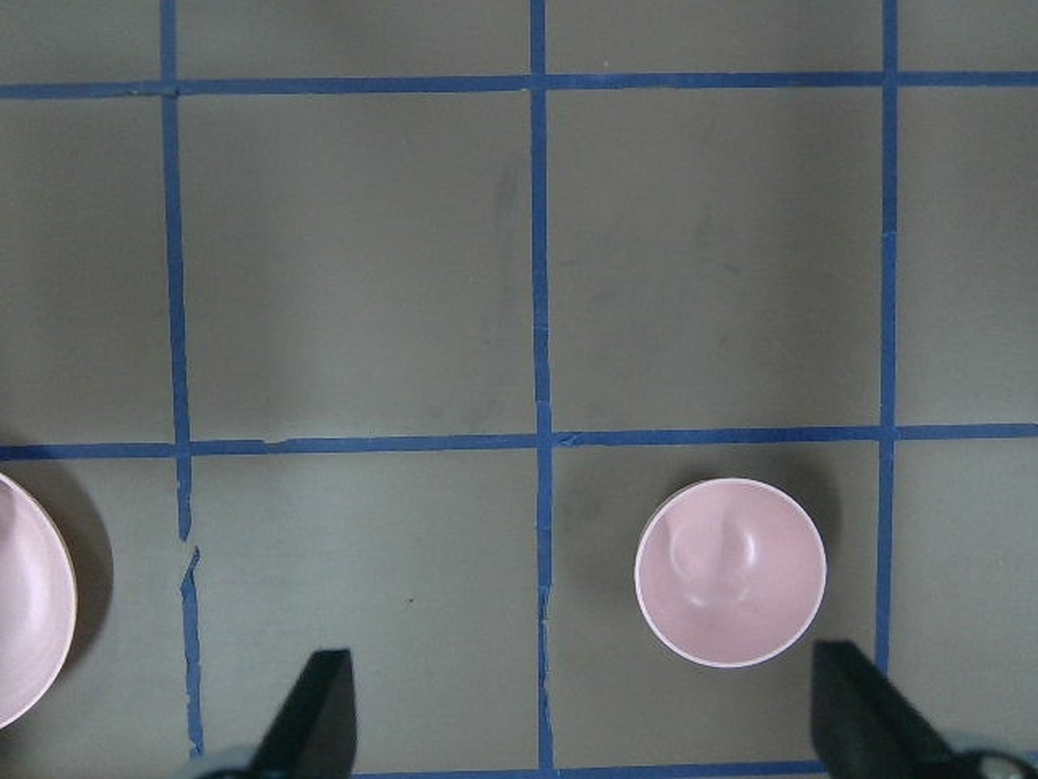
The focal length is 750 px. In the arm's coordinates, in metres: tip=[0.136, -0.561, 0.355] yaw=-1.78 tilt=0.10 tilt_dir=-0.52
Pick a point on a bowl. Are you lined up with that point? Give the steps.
Bowl: pixel (730, 563)
Where the gripper would land: (529, 474)
Gap right in the image ~ 0.136 m
Gap up in the image ~ -0.065 m
Image right, in the arm's axes = (cos(yaw), sin(yaw)) = (cos(-1.78), sin(-1.78)) = (-0.208, -0.978)
Image up, in the arm's axes = (-sin(yaw), cos(yaw)) = (0.978, -0.208)
Move = gap right * image right + gap up * image up = 0.136 * (-0.208, -0.978) + (-0.065) * (0.978, -0.208) = (-0.092, -0.119) m
Goal = tip + move = (0.136, -0.561) + (-0.092, -0.119) = (0.044, -0.680) m
Distance to move = sqrt((-0.092)**2 + (-0.119)**2) = 0.150 m
Lined up (within 0.02 m)? 0.150 >= 0.02, so no
